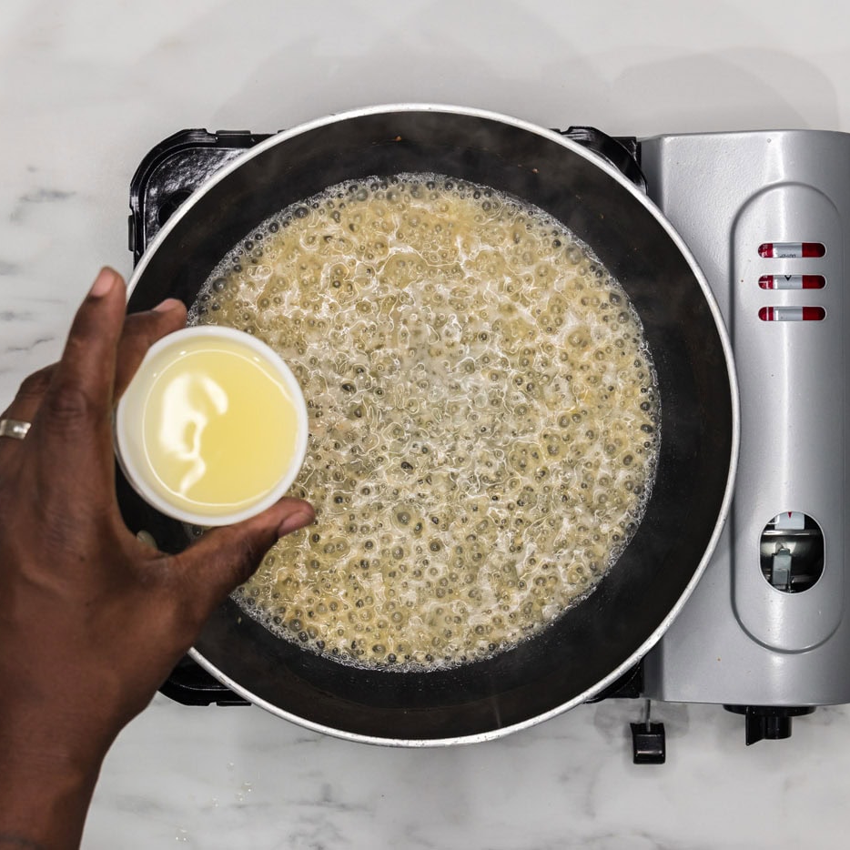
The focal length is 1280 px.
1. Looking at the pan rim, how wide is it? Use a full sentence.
The pan rim is roughly 277 mm across.
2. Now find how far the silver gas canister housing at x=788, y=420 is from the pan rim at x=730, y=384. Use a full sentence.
The straight-line distance between the pan rim at x=730, y=384 and the silver gas canister housing at x=788, y=420 is 55 mm.
